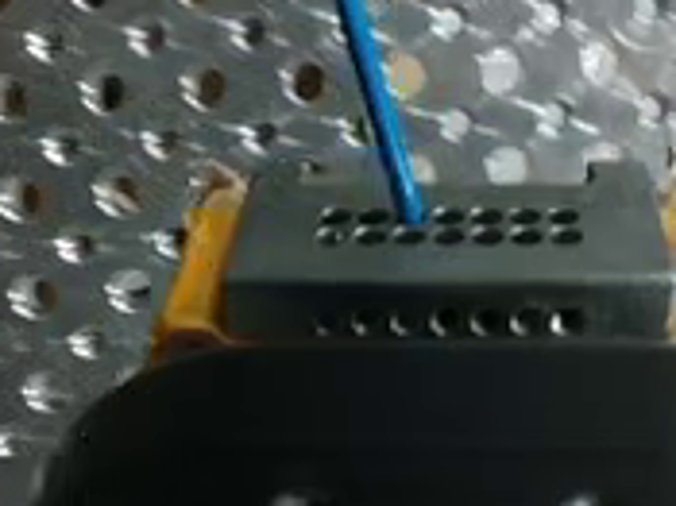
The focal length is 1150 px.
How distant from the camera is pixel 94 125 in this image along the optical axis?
0.785 ft

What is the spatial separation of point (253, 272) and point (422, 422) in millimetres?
37

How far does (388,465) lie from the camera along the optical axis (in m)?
0.078

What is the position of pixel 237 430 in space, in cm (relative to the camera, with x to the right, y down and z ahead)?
(-0.7, 1.3, 8.3)

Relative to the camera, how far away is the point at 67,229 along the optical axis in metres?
0.243

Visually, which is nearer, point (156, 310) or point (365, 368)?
point (365, 368)

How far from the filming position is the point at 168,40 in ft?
0.776

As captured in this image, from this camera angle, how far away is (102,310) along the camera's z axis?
0.802 feet

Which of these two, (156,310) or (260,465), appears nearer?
(260,465)

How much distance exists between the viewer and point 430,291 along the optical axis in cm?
11.3

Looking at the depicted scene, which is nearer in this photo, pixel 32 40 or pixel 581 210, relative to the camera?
pixel 581 210

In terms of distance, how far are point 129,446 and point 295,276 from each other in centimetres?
3.5

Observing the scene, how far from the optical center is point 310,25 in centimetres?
23.5

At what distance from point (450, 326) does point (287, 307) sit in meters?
0.016

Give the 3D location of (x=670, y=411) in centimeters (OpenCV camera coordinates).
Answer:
(2.4, 1.2, 8.2)

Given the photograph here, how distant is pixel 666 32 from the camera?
23.1 centimetres
